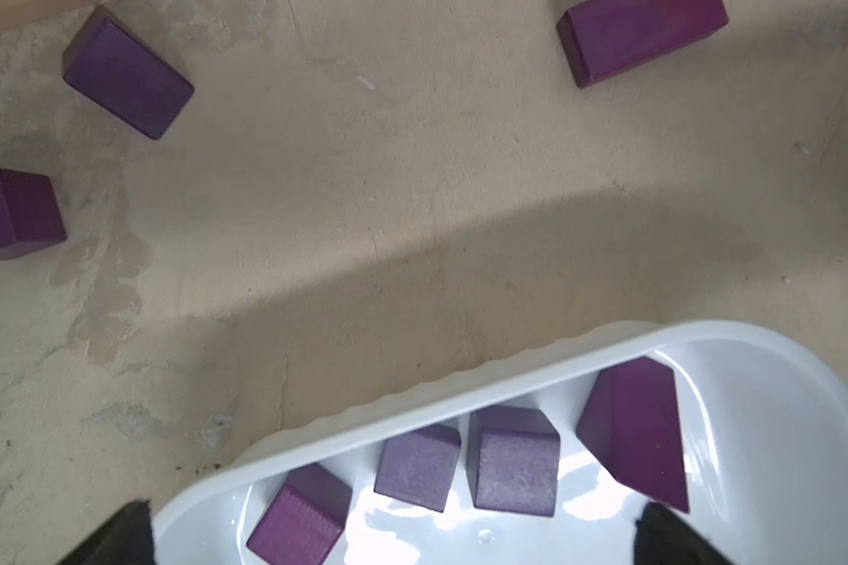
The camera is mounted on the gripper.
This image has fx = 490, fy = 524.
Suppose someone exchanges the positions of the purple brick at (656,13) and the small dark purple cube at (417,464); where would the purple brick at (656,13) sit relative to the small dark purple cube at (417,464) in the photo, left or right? left
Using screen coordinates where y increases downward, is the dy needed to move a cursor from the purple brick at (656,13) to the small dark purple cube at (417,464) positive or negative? positive
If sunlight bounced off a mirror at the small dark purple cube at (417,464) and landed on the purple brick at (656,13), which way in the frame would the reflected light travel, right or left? right
